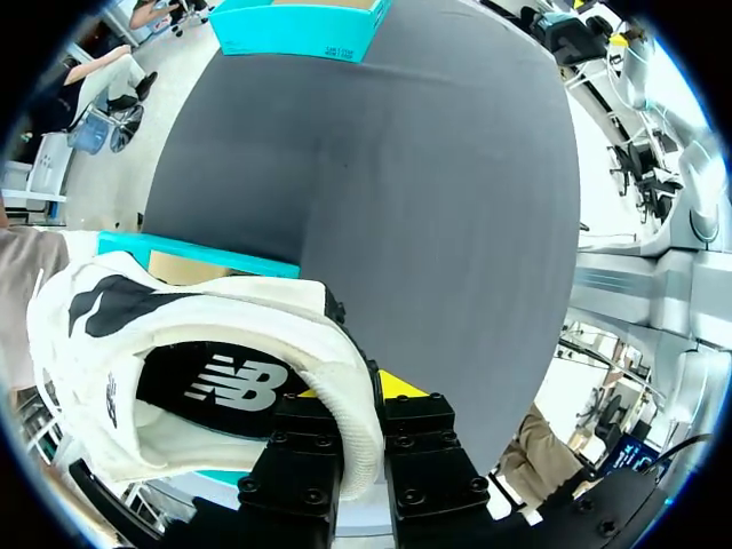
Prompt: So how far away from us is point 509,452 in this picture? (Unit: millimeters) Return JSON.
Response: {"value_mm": 1047}

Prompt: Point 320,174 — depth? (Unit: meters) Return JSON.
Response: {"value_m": 0.345}

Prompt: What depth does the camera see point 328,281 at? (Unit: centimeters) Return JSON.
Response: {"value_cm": 36.7}

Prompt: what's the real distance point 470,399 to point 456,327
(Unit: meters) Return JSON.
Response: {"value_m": 0.189}

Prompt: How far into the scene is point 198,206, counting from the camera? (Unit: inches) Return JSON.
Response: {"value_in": 12.5}

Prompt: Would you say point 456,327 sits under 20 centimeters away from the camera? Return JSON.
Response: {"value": false}

